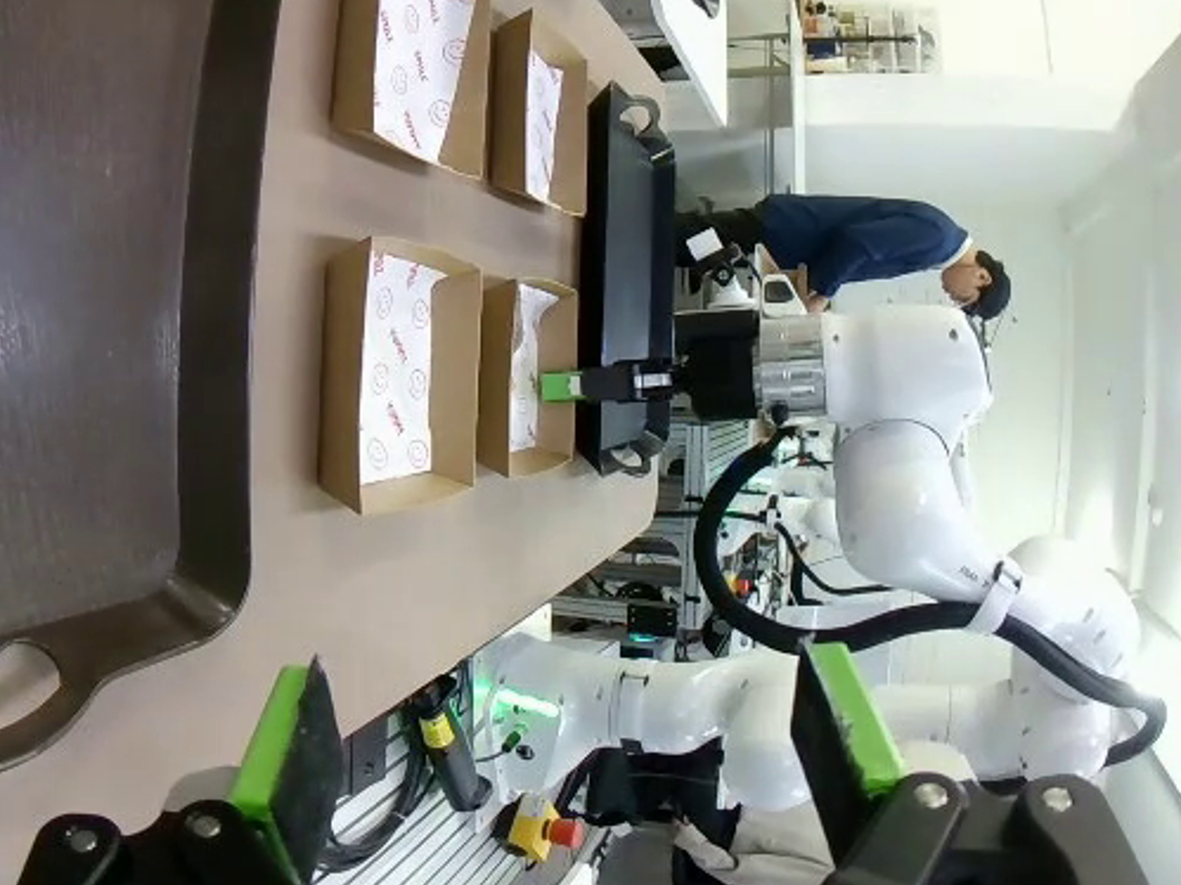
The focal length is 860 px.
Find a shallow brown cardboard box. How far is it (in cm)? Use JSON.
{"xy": [455, 294], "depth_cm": 53.8}
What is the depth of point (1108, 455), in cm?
390.1
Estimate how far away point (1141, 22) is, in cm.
335.5
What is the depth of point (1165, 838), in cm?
262.3
